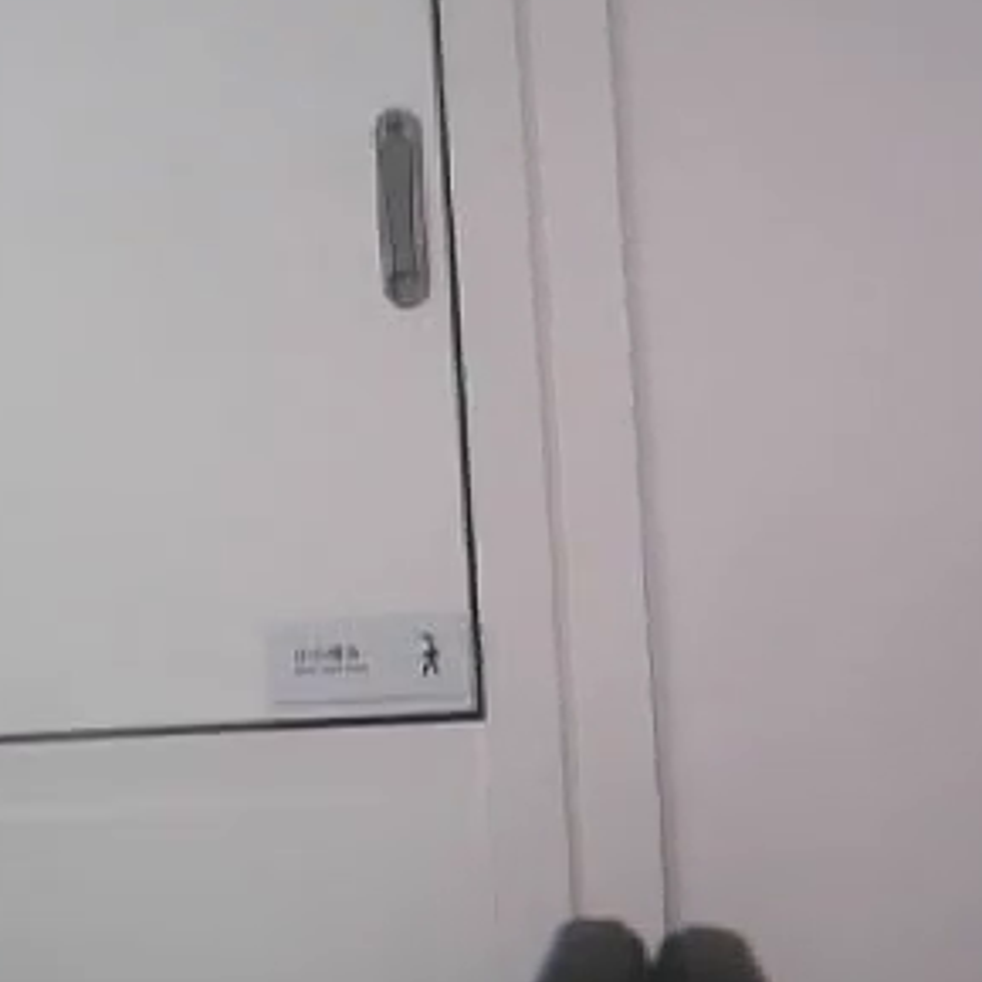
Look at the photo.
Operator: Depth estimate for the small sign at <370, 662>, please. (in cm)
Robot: Around 119.1 cm
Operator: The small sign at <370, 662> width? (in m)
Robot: Around 0.063 m
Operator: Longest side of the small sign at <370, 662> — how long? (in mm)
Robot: Around 152 mm
